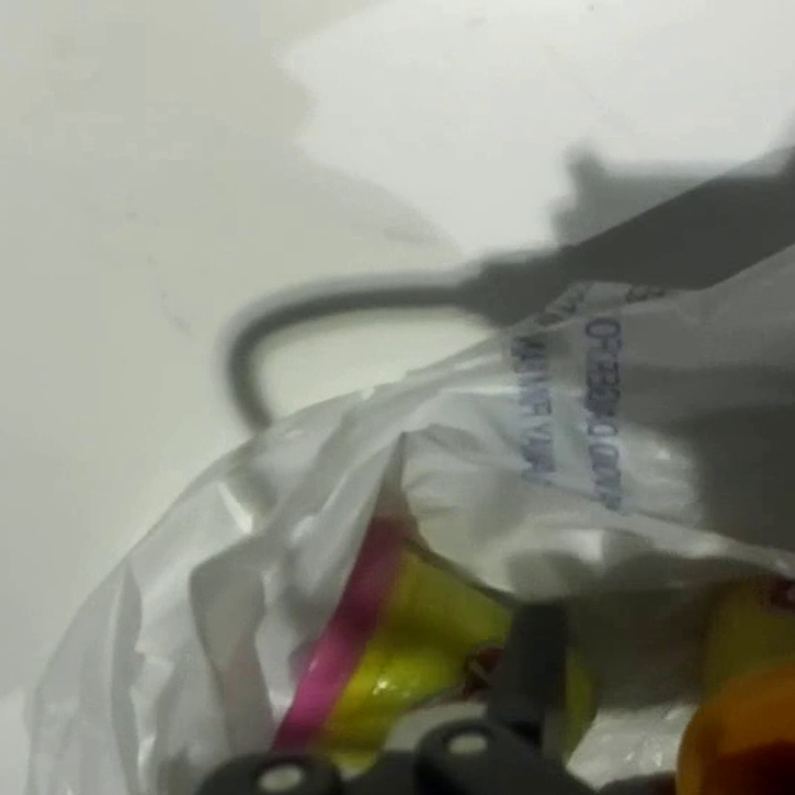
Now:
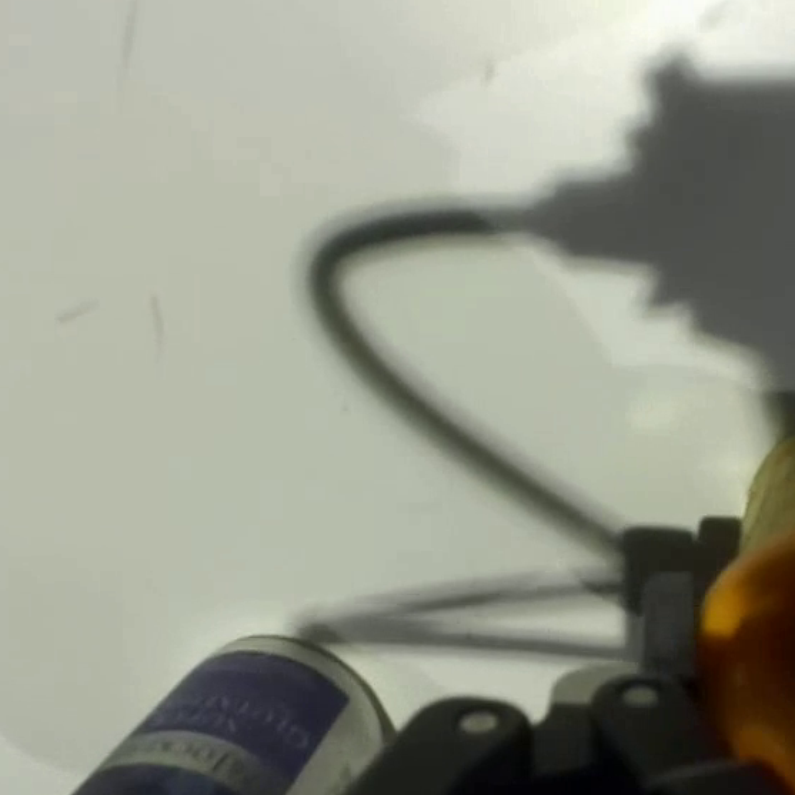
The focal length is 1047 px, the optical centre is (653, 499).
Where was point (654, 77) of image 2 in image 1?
out of view
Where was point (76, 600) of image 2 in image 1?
out of view
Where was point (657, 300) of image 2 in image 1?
out of view
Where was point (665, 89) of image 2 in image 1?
out of view
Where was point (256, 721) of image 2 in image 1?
out of view
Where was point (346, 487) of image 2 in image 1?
out of view
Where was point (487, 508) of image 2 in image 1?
out of view
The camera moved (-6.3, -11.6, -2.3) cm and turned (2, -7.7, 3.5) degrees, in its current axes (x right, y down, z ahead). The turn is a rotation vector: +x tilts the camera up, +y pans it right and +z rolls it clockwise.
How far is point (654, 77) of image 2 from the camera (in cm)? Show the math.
Match in image 1: out of view, so can't triangulate
Depth ≈ 17.5 cm
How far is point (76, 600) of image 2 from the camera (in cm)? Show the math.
Match in image 1: out of view, so can't triangulate
Depth ≈ 23.3 cm
